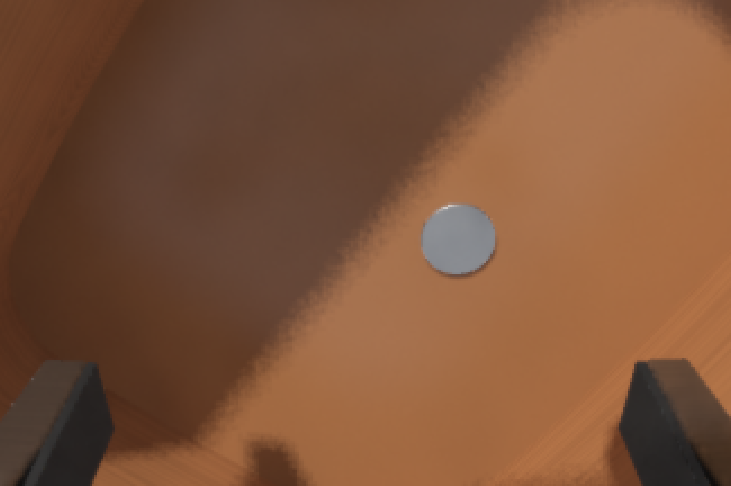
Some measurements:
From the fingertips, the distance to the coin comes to 6.3 cm.
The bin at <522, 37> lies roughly 8.9 cm from the fingertips.
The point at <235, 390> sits 8.2 cm from the gripper's fingertips.
